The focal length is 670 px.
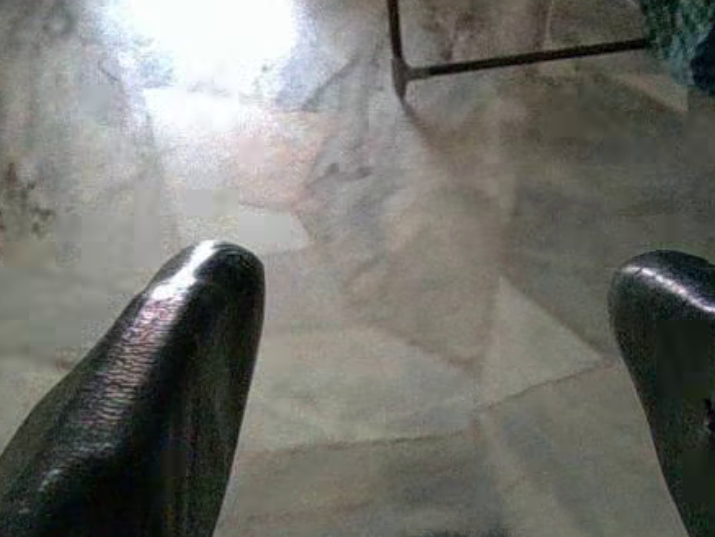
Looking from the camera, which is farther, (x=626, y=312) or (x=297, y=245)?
(x=297, y=245)

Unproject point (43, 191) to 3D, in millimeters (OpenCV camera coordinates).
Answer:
(-451, -112, 983)

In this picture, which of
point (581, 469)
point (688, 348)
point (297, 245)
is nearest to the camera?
point (688, 348)

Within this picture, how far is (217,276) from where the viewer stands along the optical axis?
3.47 inches

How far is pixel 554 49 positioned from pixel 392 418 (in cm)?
69.8

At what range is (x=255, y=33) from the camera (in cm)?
116.8

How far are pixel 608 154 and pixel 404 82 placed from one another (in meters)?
0.331

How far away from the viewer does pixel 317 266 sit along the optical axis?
873mm

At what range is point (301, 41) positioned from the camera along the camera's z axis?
1.144 metres

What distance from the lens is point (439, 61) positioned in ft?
3.595

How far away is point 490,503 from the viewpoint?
2.282 feet

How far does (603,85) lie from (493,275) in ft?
1.371

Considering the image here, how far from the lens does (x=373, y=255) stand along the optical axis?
2.878 ft

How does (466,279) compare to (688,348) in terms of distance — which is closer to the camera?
(688,348)

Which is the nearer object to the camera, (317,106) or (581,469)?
(581,469)

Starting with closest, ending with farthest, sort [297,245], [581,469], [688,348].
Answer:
[688,348] → [581,469] → [297,245]

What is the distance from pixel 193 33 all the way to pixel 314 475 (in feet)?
2.693

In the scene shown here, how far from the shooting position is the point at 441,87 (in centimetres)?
105.4

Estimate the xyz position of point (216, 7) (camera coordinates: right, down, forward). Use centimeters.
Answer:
(-25.9, -48.3, 122.0)

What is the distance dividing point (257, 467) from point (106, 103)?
664 millimetres

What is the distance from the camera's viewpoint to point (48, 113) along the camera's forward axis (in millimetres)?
1077

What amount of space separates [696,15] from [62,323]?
77.7 centimetres

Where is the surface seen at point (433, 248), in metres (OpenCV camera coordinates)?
(0.102, -0.027, 0.876)
